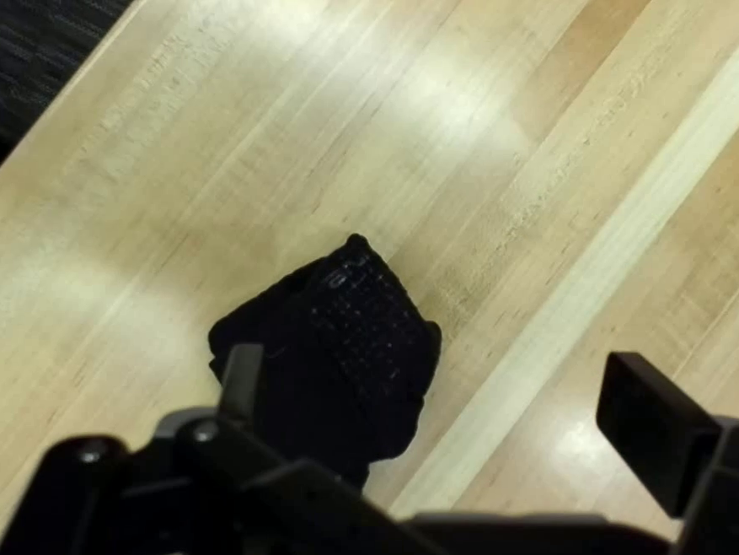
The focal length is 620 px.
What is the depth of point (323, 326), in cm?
28.6
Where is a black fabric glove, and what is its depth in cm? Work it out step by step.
Location: (341, 330)
Edges: (270, 287), (404, 449)
Size in the image = sqrt((404 - 270)**2 + (449 - 287)**2) = 210 px
Real size ~ 10.0 cm
Depth = focal length * real size / size in the image = 620 * 10.0 / 210 = 29.5 cm
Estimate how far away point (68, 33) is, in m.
1.22
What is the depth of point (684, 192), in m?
0.33
